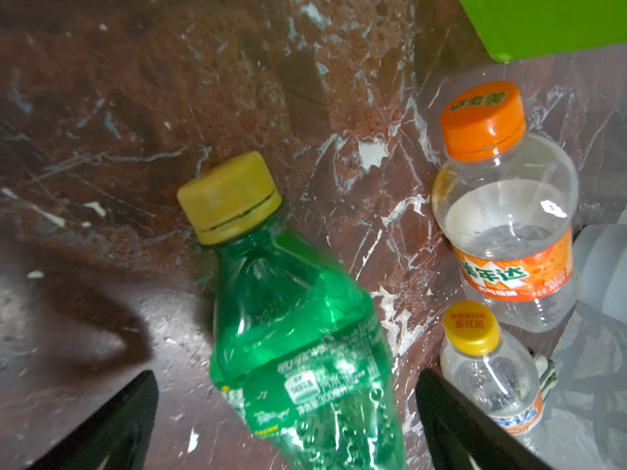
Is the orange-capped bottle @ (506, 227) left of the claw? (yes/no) No
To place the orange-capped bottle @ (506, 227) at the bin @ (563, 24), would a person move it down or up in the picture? Up
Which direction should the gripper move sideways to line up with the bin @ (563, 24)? Right
